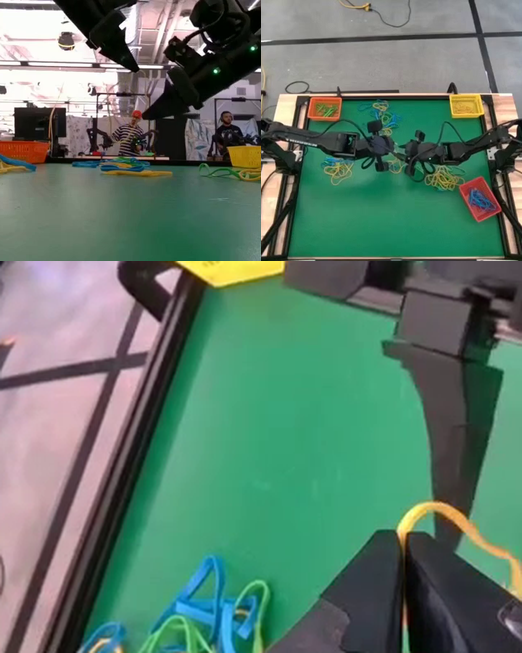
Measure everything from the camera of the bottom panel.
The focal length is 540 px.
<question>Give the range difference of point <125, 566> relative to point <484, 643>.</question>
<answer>Relative to the camera, point <125, 566> is deeper than point <484, 643> by 14.1 inches.</answer>
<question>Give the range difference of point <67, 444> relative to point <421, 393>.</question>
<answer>Relative to the camera, point <67, 444> is deeper than point <421, 393> by 76.6 inches.</answer>
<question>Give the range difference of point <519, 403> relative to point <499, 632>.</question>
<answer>Relative to the camera, point <519, 403> is deeper than point <499, 632> by 9.2 inches.</answer>
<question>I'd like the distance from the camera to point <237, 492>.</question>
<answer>Point <237, 492> lies at roughly 15.2 inches from the camera.</answer>
